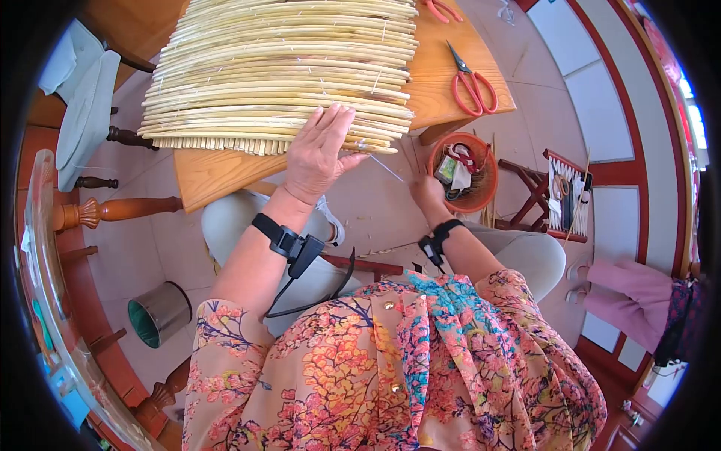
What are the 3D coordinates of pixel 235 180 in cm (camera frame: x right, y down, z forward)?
(-19.7, -6.5, 31.7)

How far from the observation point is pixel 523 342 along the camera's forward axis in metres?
0.167

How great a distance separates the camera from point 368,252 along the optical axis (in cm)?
80.4

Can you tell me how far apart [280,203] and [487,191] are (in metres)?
0.709

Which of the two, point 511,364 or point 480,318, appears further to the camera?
point 480,318

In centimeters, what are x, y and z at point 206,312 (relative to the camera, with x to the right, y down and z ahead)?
(-18.8, 10.9, 21.7)

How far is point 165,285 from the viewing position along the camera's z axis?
0.743 metres

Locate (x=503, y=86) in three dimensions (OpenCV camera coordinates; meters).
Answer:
(0.267, -0.257, 0.318)

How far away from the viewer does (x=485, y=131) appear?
79.3 centimetres

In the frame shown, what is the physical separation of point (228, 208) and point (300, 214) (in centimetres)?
13.1

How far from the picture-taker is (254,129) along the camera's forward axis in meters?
0.296

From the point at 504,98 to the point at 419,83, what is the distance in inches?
6.87

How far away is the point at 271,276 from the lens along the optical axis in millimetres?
287

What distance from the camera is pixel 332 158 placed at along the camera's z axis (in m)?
0.273

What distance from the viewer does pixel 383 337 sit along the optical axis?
204 mm

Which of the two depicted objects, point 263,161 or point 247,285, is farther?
point 263,161

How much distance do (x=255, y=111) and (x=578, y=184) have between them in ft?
3.161

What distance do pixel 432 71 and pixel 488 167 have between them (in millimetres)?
524

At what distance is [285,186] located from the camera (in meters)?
0.307

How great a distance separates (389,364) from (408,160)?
0.700 meters

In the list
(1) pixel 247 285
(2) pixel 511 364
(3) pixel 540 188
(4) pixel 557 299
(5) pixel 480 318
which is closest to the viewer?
(2) pixel 511 364

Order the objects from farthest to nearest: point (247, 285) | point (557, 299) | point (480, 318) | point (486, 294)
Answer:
point (557, 299) → point (486, 294) → point (247, 285) → point (480, 318)
